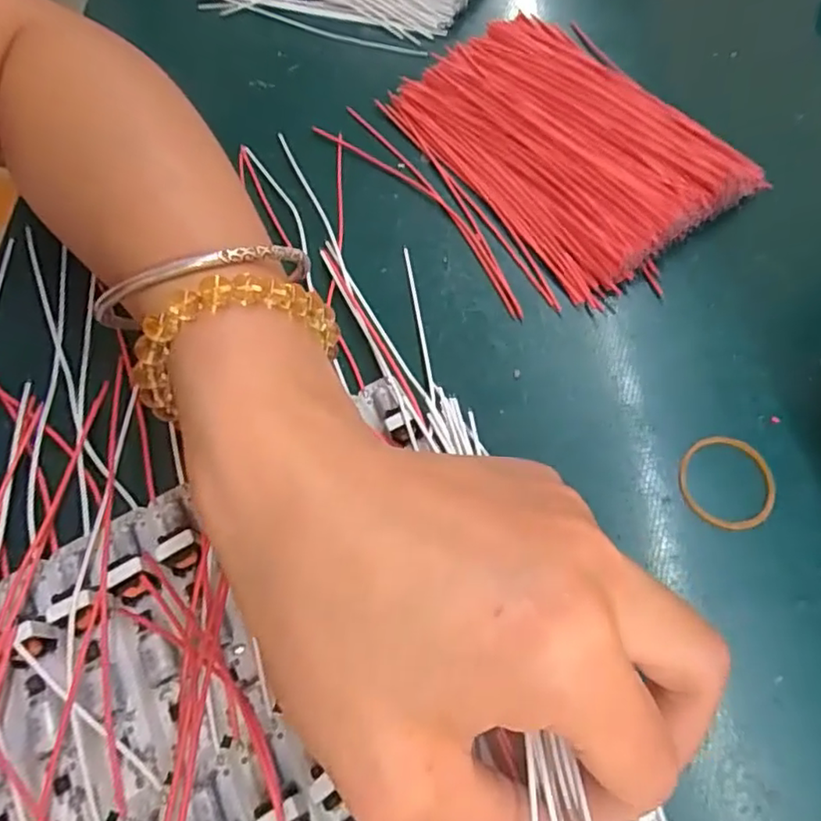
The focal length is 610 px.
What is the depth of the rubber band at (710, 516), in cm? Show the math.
Edge pixels: (678, 483), (776, 483)
Physical size ≈ 3.2 cm
Apparent size = 776 − 678 = 98 px
Depth = focal length × physical size ÷ apparent size = 610 × 3.2 ÷ 98 = 19.9 cm
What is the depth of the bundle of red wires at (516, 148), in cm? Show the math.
Edge pixels: (422, 71), (661, 292)
Physical size ≈ 14.4 cm
Apparent size = √((661 − 422)² + (292 − 71)²) = 326 px
Depth = focal length × physical size ÷ apparent size = 610 × 14.4 ÷ 326 = 26.9 cm
